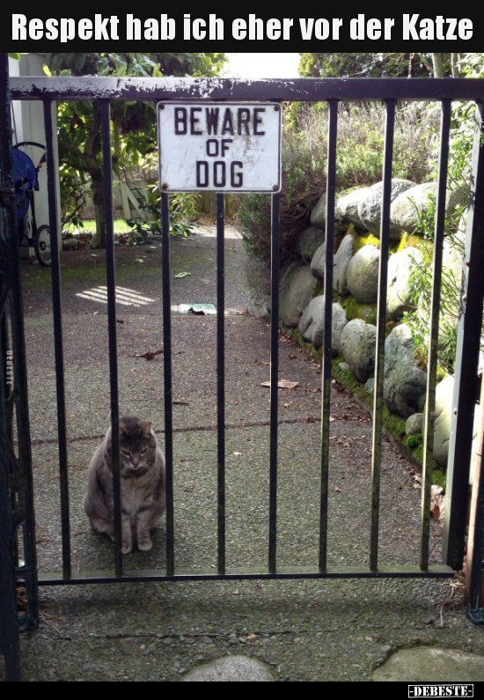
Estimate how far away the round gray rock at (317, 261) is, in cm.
627.3
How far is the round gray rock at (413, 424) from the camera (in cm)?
399.2
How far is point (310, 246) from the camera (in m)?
6.676
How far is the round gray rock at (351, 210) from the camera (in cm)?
568.4
